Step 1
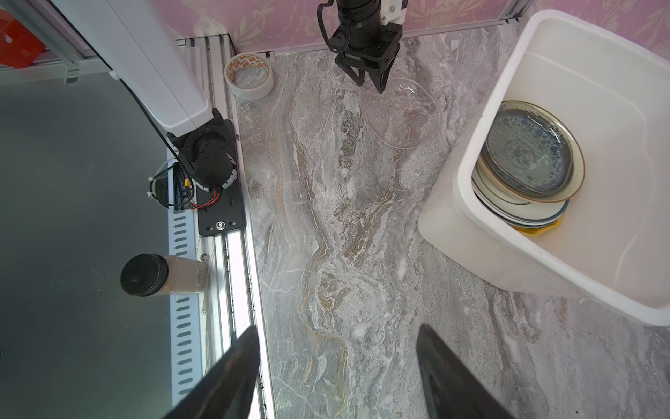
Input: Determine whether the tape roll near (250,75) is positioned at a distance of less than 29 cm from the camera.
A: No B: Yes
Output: A
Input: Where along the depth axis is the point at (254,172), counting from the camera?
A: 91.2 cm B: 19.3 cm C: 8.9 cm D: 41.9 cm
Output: D
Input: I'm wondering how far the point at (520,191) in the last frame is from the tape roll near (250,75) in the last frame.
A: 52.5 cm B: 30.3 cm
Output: A
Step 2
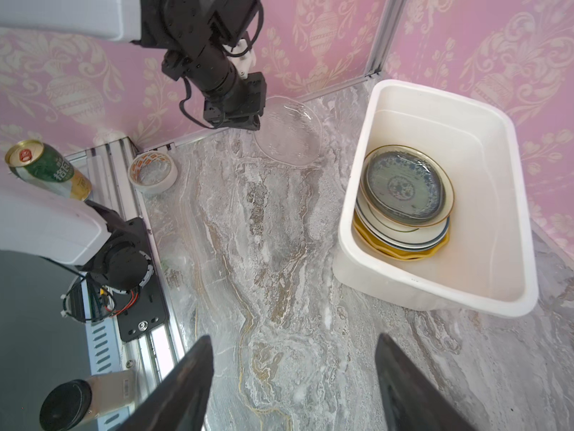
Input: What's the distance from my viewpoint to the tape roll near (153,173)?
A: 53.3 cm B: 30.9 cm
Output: A
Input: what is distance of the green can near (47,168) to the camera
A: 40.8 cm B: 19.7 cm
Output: A
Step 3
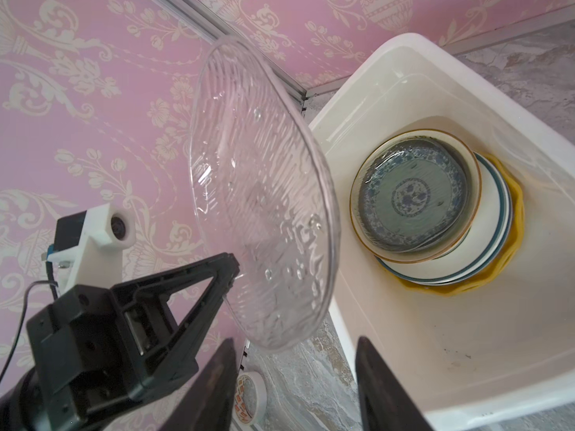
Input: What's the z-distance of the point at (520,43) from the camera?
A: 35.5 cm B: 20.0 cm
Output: A
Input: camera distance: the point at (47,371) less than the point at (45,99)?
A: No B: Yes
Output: B
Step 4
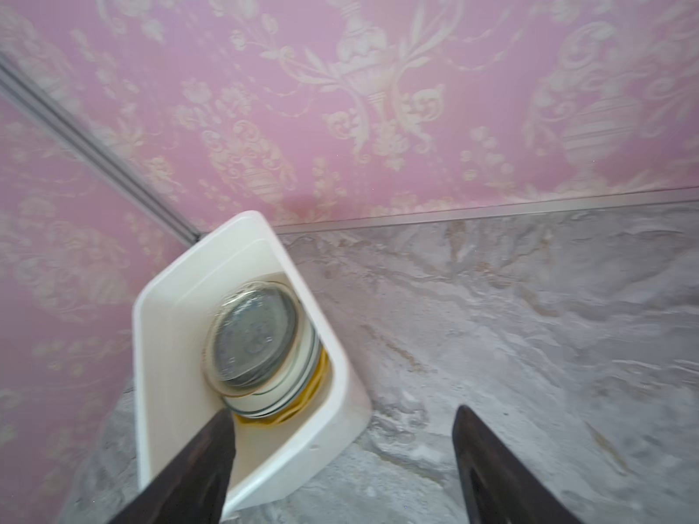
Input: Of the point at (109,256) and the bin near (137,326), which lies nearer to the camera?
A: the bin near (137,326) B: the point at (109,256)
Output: A
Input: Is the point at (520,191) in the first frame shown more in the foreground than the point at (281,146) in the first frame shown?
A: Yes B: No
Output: A
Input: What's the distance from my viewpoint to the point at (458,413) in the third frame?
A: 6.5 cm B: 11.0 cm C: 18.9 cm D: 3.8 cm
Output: C
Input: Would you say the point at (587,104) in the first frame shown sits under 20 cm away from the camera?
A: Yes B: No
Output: B
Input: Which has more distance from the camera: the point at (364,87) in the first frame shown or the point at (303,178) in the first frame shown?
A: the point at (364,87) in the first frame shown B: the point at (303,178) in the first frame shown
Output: A
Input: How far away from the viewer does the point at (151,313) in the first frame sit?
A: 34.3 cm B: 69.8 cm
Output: A
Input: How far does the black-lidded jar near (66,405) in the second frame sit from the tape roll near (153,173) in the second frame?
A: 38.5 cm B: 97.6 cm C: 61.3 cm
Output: A
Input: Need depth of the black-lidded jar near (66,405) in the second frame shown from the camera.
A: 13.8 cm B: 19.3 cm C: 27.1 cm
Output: C
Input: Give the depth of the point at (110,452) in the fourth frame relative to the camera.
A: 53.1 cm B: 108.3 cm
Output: A
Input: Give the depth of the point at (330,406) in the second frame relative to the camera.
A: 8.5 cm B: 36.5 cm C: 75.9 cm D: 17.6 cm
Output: B
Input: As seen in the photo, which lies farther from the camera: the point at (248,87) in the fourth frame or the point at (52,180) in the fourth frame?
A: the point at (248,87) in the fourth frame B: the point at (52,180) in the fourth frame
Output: B
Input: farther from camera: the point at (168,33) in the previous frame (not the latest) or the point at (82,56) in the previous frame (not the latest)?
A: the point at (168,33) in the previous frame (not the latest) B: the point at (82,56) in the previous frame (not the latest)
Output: A
